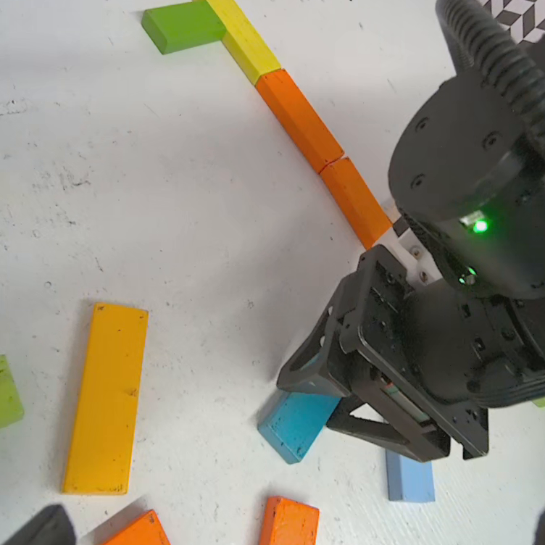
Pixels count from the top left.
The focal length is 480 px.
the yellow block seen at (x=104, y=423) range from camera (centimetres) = 24.4
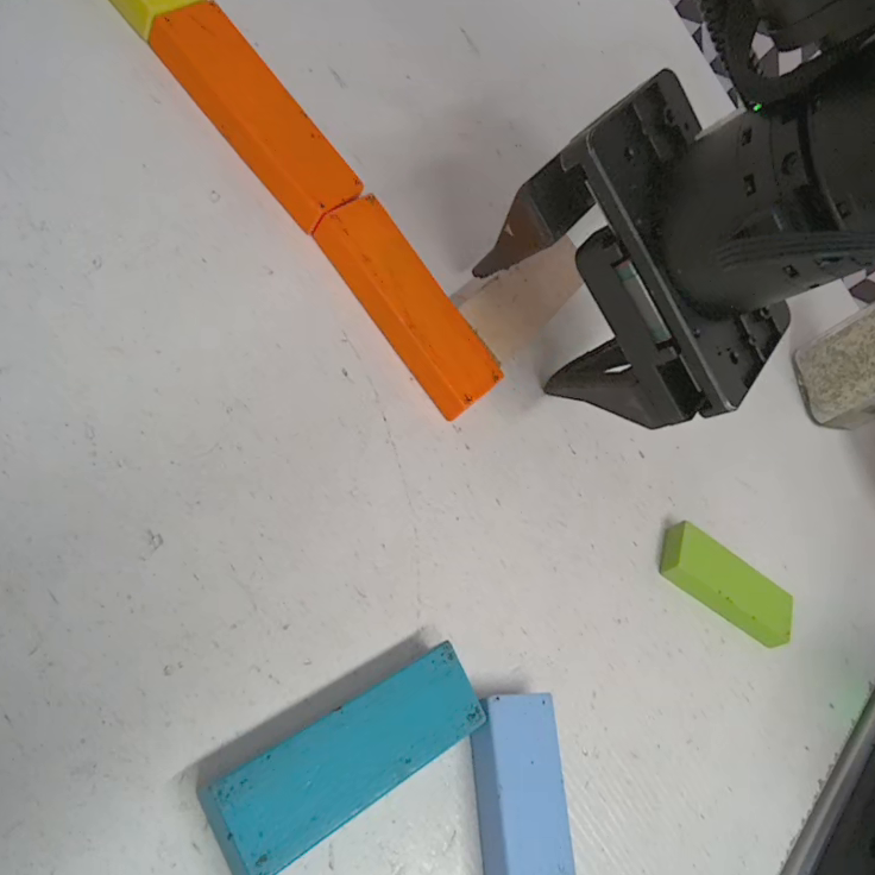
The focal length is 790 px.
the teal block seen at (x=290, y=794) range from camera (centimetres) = 23.1
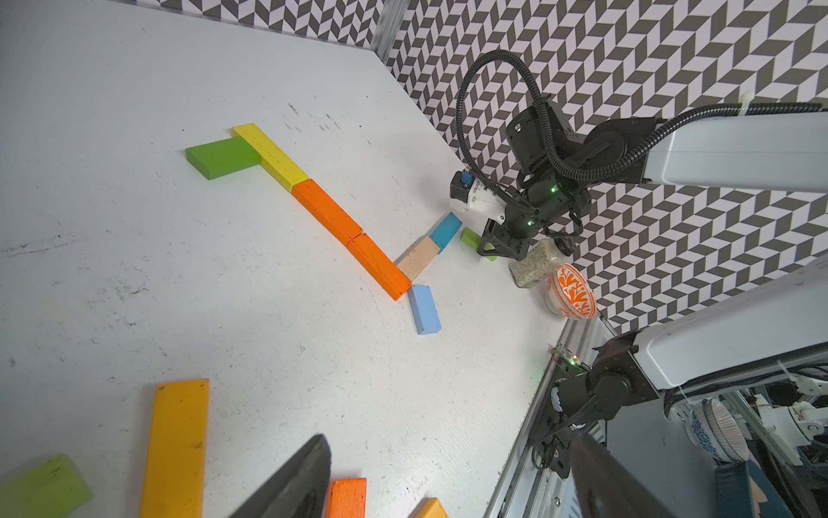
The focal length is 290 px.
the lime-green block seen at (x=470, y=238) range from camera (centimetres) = 52.0
